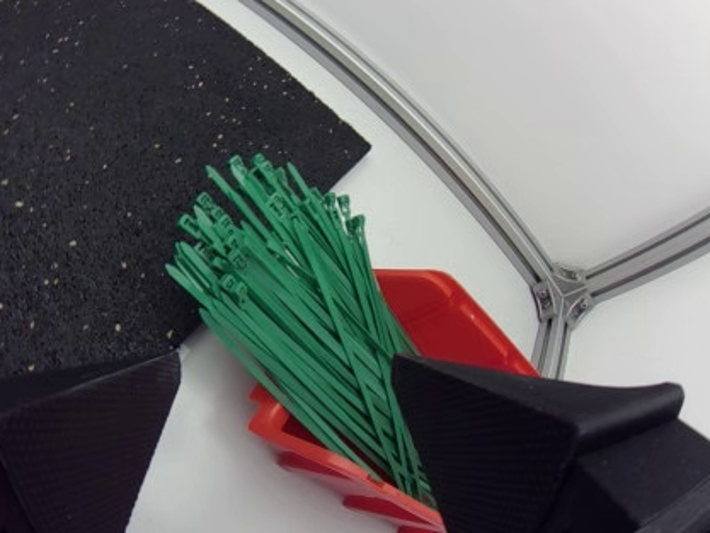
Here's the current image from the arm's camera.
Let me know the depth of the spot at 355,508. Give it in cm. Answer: 26.8 centimeters.
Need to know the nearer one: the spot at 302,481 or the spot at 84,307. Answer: The spot at 84,307.
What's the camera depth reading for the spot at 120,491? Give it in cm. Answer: 6.3 centimeters.
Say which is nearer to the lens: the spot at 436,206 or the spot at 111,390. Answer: The spot at 111,390.
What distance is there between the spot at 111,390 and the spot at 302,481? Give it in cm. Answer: 25.5 centimeters.
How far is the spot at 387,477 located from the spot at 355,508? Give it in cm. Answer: 3.6 centimeters.
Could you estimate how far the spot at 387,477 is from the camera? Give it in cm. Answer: 27.6 centimeters.
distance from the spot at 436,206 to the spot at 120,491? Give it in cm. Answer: 47.0 centimeters.
